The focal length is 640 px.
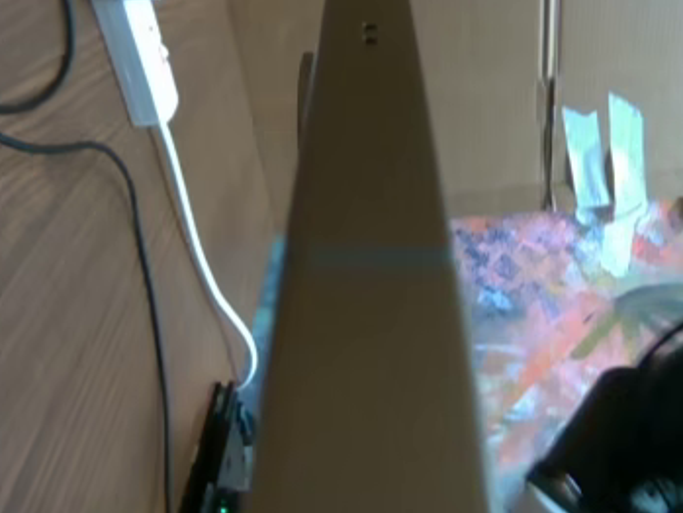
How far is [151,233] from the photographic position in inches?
21.39

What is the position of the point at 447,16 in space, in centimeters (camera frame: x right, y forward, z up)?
(14.8, 86.3, 33.5)

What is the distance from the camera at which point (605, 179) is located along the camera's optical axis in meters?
0.99

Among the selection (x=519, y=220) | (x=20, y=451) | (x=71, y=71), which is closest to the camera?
(x=20, y=451)

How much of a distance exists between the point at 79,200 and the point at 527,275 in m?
0.85

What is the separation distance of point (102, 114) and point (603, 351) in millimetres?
1043

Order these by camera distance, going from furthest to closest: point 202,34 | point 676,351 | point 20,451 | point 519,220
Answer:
point 519,220, point 202,34, point 20,451, point 676,351

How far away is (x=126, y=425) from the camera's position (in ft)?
1.54

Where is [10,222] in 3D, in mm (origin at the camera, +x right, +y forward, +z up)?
(-180, 356, 19)

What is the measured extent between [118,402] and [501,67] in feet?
2.28

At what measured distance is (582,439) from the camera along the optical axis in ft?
0.96

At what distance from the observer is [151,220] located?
0.55 meters

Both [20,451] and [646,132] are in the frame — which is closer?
[20,451]

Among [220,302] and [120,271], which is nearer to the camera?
[120,271]

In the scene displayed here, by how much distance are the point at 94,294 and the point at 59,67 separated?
15.1 cm

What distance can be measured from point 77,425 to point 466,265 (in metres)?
0.80

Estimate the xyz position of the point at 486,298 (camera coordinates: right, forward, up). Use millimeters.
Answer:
(263, 1143, -75)

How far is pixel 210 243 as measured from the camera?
2.277ft

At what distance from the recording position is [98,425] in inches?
17.05

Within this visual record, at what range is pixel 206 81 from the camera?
2.397 ft

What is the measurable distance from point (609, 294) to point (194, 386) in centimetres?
81.0

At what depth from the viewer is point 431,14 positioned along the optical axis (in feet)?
2.83

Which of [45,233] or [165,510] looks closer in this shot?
[165,510]
